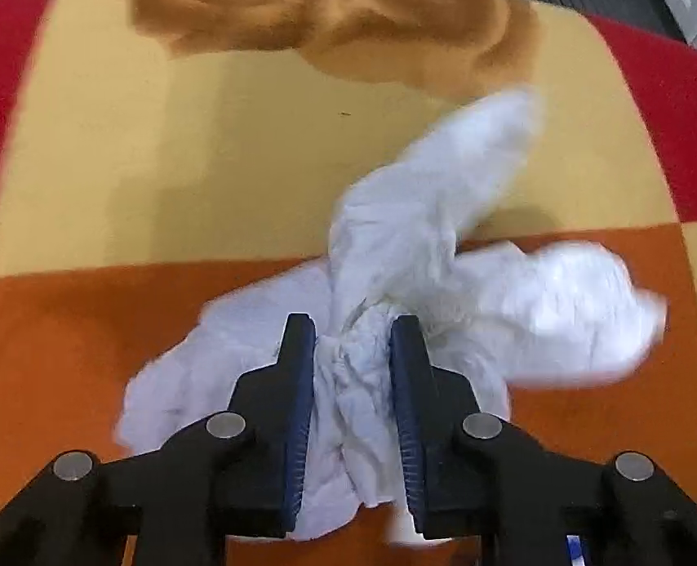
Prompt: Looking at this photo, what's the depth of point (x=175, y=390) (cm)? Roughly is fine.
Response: About 13cm.

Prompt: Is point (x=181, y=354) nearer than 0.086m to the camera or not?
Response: No.

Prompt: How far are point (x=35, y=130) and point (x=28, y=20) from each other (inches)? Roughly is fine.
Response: About 3in.

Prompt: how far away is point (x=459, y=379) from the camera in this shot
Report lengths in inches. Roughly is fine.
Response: About 4in.

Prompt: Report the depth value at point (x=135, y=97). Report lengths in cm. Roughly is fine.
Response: About 16cm.

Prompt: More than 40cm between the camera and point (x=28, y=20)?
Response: No.

